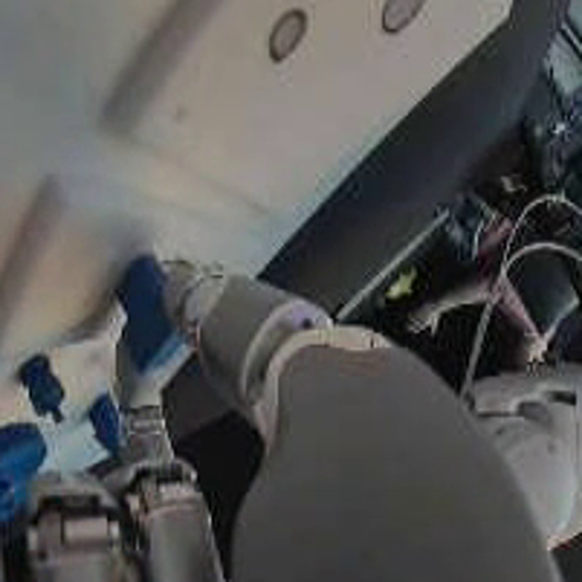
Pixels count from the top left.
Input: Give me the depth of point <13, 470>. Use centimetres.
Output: 13.6 cm
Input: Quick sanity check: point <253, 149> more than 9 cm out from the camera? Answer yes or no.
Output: yes
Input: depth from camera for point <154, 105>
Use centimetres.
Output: 8.8 cm
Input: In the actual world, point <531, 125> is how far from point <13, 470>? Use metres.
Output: 0.597 m
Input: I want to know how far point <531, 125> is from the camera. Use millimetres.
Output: 464 mm
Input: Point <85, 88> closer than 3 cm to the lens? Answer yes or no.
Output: no
